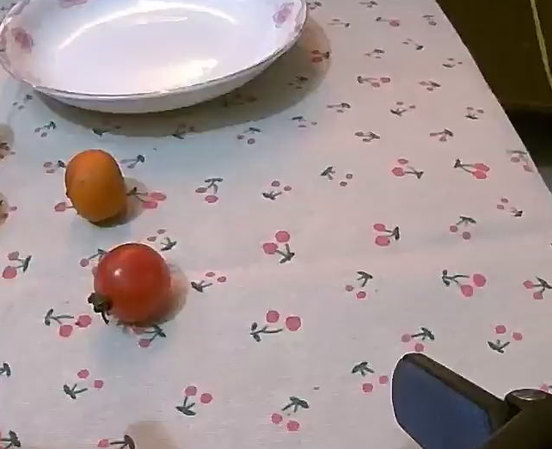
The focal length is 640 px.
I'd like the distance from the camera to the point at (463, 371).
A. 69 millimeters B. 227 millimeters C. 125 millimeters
B
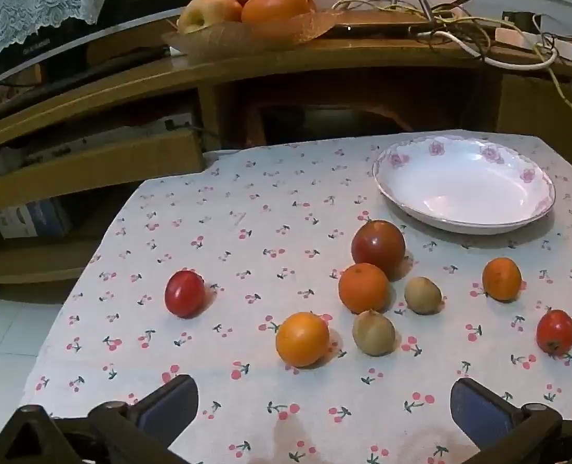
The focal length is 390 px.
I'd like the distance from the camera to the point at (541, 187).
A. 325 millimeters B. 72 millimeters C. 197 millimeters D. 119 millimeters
A
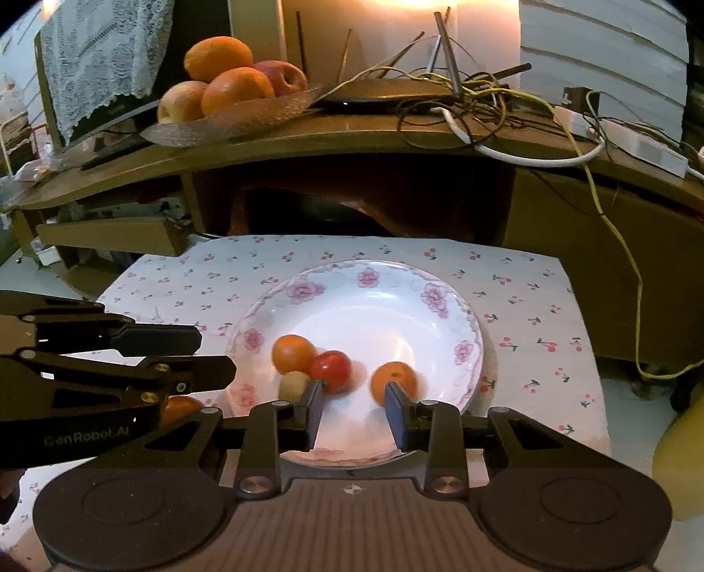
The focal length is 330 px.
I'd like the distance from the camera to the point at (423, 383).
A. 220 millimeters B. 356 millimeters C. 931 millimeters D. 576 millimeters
A
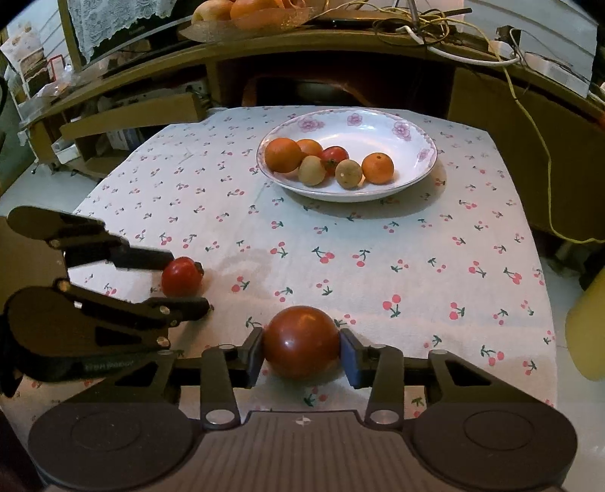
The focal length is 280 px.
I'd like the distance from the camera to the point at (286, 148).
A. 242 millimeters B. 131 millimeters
A
